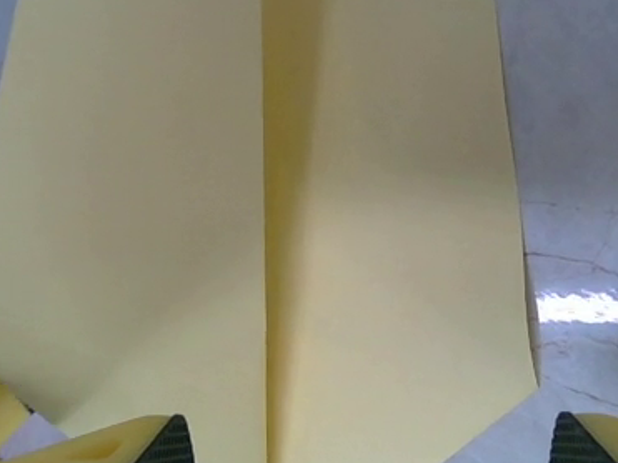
[request] What's the depth of point x=307, y=455 in this frame (cm)?
[reply] 16.5
[request] How far off is point x=12, y=263 from whoever took this picture (cm)?
[reply] 15.3
[request] What is the distance between the camera and point x=603, y=212 (cm)?
[reply] 9.2
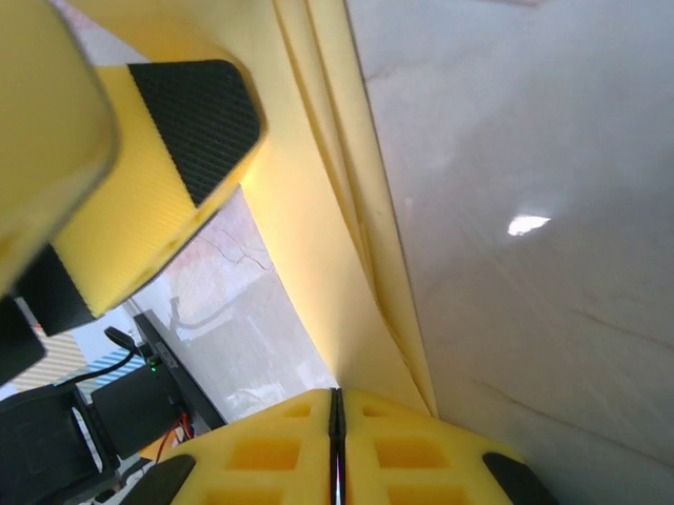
[request] What's the depth of point x=238, y=457 in this frame (cm)?
[reply] 6.6
[request] How far off is point x=264, y=477 from whoever took this picture (cm)?
[reply] 5.8
[request] What is the distance between the camera and point x=164, y=140 (cm)?
[reply] 7.9
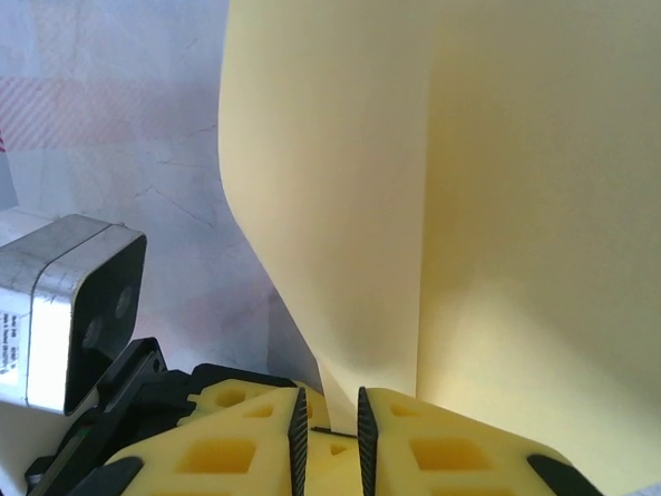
[request] What's the depth of point x=68, y=206 in this frame (cm)?
[reply] 35.3
[request] How far off is point x=619, y=323 from whoever took this picture (cm)?
[reply] 9.1
[request] What is the distance between the camera and point x=385, y=166 (cm)?
[reply] 11.4
